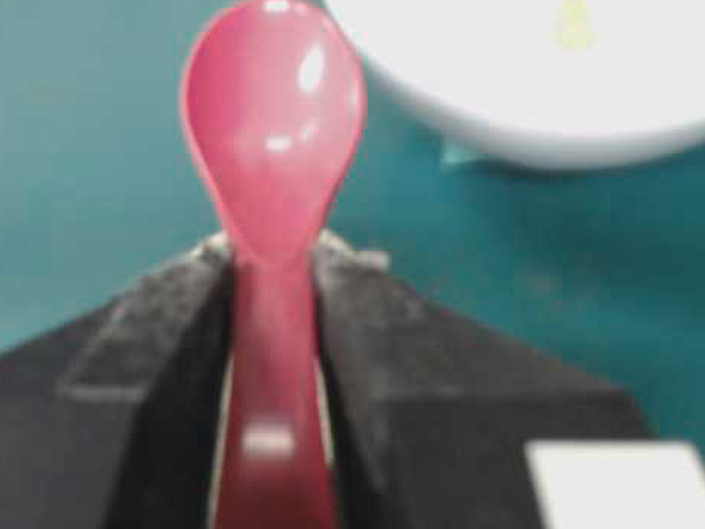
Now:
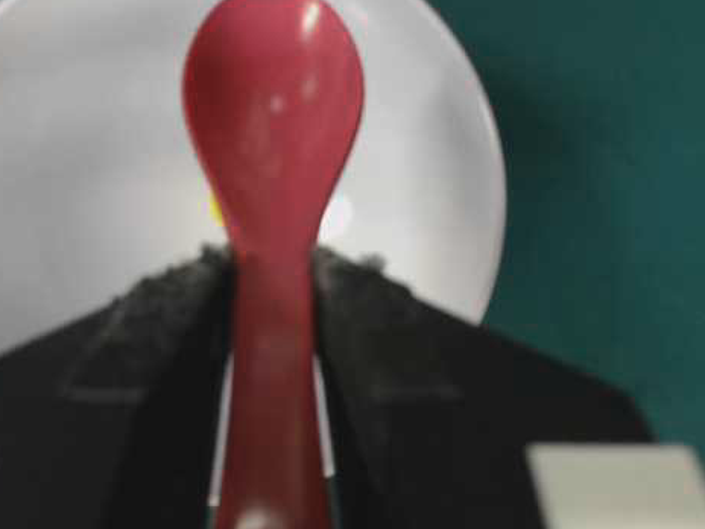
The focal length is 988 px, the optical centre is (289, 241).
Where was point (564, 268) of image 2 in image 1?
out of view
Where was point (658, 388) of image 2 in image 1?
out of view
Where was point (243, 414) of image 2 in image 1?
moved
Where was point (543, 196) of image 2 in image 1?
out of view
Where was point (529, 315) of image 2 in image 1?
out of view
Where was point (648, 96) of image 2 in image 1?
out of view
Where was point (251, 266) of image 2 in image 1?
moved
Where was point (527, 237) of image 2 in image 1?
out of view
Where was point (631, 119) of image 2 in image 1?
out of view
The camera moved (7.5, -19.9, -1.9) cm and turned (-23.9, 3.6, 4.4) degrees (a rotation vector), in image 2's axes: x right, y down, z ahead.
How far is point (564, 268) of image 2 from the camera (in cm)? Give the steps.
Match in image 1: out of view, so can't triangulate
Estimated depth ≈ 32.2 cm
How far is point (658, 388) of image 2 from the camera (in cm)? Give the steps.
Match in image 1: out of view, so can't triangulate
Estimated depth ≈ 31.2 cm
